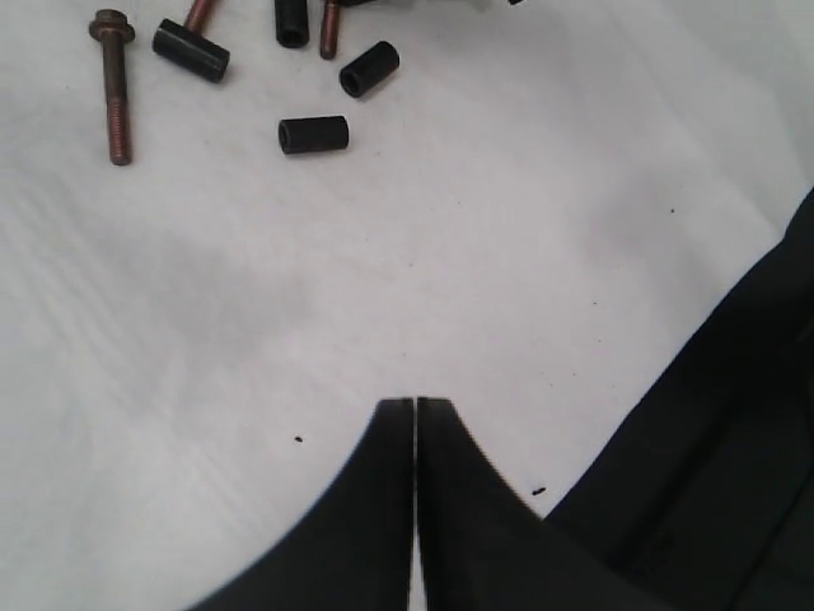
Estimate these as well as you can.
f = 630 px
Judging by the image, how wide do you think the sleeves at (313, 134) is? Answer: 18mm
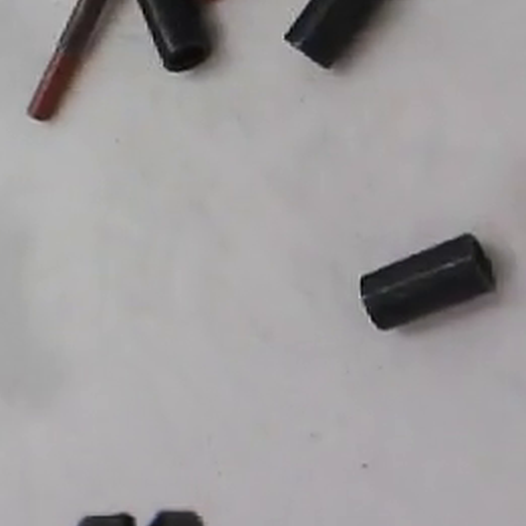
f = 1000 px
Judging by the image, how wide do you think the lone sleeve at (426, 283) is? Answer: 17mm
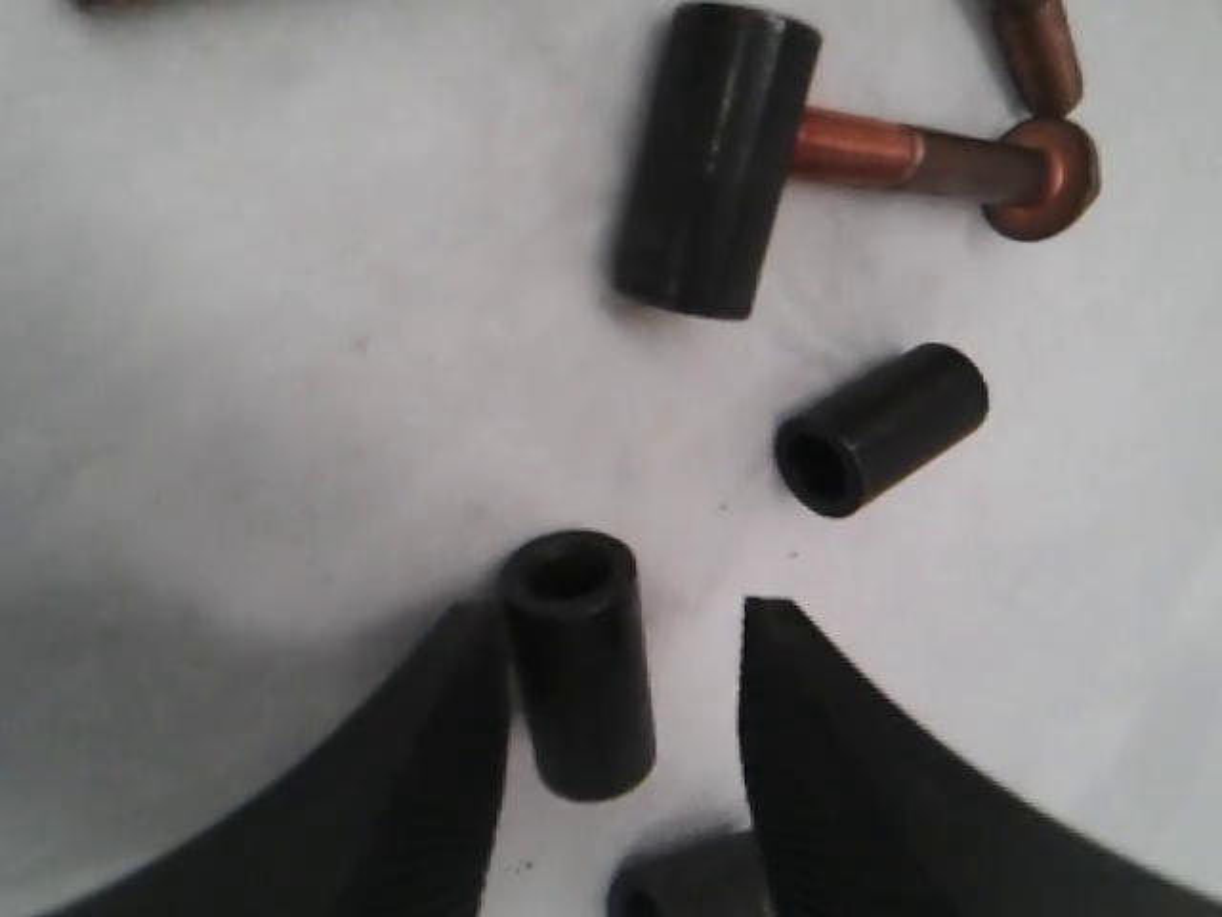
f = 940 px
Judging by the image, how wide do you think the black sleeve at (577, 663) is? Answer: 17mm
